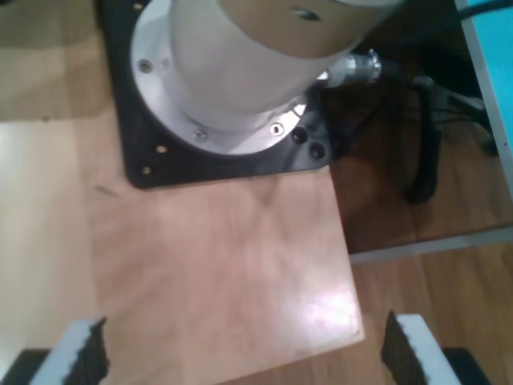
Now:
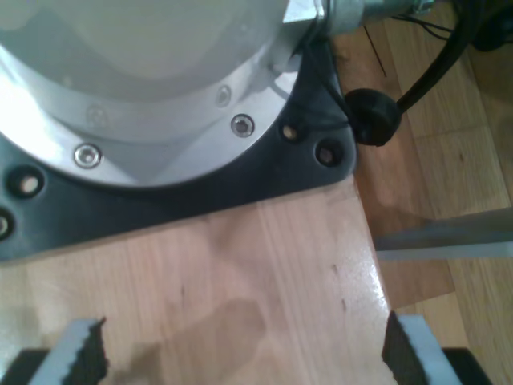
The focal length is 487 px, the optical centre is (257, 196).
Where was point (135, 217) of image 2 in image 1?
[222, 170]
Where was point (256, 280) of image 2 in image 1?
[275, 217]
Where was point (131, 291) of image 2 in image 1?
[210, 214]
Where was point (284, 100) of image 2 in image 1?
[298, 118]
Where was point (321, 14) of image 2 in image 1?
[326, 77]
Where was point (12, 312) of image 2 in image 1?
[147, 217]
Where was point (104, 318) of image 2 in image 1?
[195, 226]
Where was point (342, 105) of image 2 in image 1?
[327, 125]
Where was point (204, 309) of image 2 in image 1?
[247, 229]
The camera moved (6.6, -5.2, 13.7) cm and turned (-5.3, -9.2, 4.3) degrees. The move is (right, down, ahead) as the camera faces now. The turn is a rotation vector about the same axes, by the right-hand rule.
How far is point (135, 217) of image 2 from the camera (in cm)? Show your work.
Same point in image 1: (222, 170)
Lens distortion: small
With the camera's turn undone = (222, 170) rotated by (5.3, 9.2, -4.3) degrees = (297, 124)
Parallax in x = 297 − 135 = 162 px
Pixels from centre = 297 − 257 = 40 px
Depth = (focal length × move right − pixels from centre × move ahead) ÷ parallax = (487 × 6.6 − 40 × 13.7) ÷ 162 = (3214.2 − 548) ÷ 162 = 2666.2 ÷ 162 = 16.5 cm
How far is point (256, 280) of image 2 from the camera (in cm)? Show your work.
Same point in image 1: (275, 217)
Lens distortion: small
With the camera's turn undone = (275, 217) rotated by (5.3, 9.2, -4.3) degrees = (354, 167)
Parallax in y = 167 − 280 = -113 px
Pixels from centre = 167 − 196 = -29 px
Depth = (focal length × move down − pixels from centre × move ahead) ÷ parallax = (487 × (-5.2) − (-29) × 13.7) ÷ (-113) = (-2532.4 − (-397.3)) ÷ (-113) = -2135.1 ÷ (-113) = 18.9 cm
